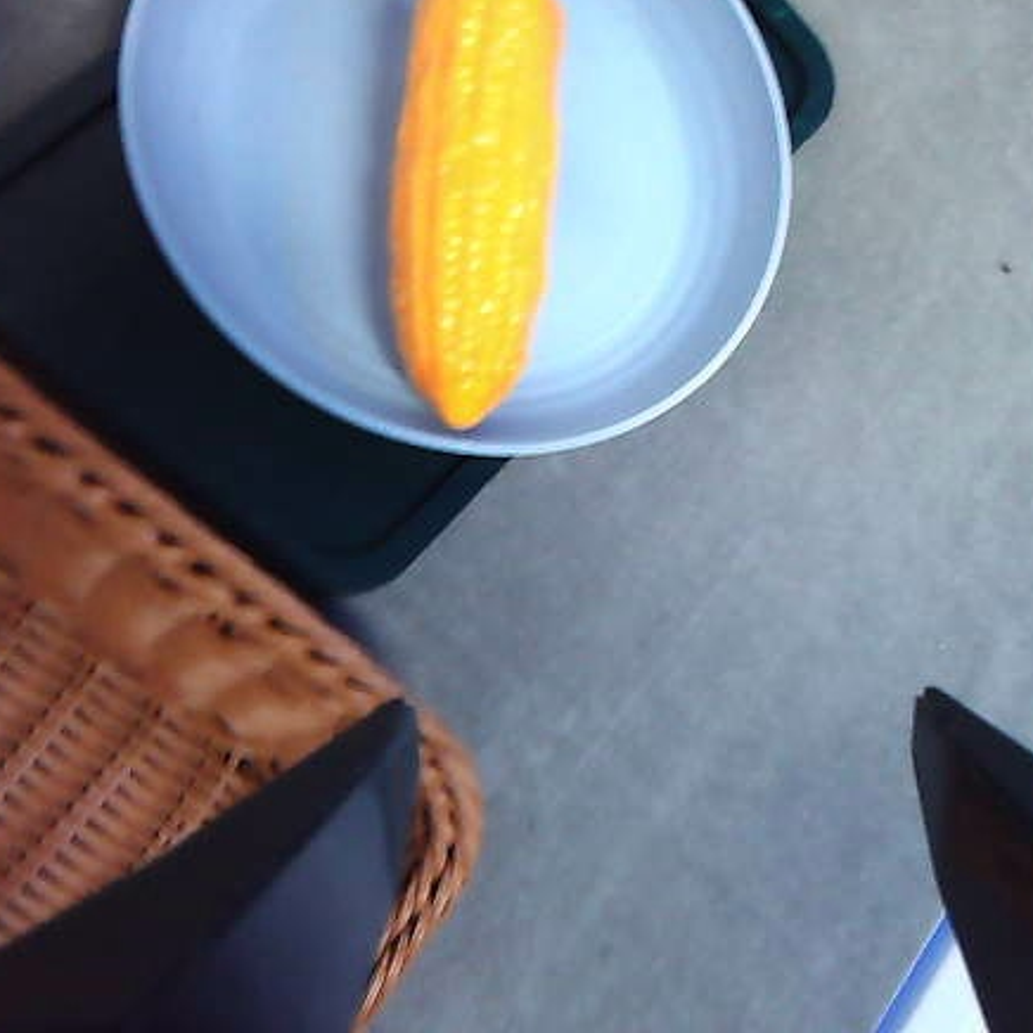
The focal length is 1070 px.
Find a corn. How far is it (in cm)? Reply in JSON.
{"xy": [472, 181], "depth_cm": 30.5}
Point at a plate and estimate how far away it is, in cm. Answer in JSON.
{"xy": [676, 181], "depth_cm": 37.4}
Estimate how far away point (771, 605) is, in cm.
37.8
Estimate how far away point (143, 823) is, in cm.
28.9
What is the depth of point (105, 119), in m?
0.31
